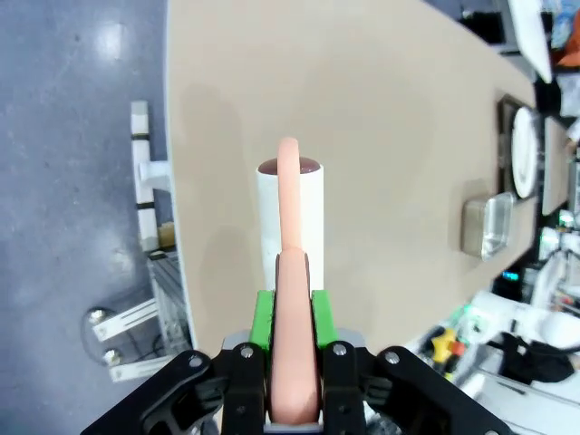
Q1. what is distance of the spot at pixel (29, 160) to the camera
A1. 0.76 metres.

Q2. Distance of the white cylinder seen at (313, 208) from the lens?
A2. 0.19 metres.

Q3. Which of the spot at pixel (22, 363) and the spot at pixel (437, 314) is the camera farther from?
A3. The spot at pixel (22, 363).

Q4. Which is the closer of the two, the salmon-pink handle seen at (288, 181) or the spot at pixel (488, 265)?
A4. The salmon-pink handle seen at (288, 181).

